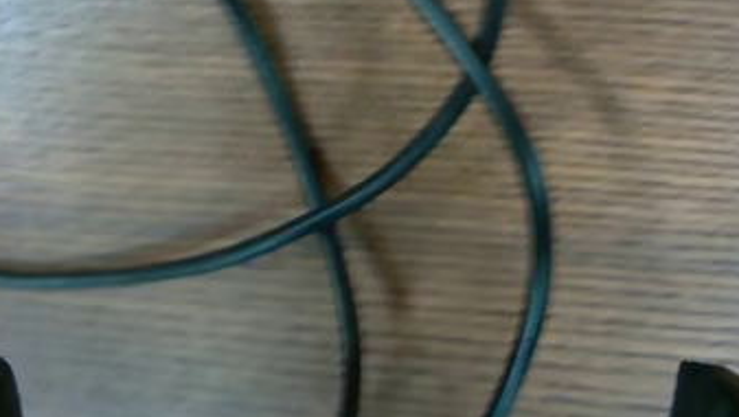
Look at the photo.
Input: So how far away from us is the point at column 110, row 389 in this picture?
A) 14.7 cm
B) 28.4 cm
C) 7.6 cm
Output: A)
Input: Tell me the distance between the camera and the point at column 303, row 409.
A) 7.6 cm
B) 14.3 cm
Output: B)
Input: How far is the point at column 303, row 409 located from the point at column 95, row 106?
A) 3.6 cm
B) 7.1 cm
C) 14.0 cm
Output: B)
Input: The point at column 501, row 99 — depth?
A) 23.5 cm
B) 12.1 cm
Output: B)
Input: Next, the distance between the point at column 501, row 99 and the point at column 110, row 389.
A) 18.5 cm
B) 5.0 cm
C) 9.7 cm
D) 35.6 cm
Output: C)
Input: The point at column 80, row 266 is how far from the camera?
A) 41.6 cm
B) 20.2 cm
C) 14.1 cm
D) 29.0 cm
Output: C)
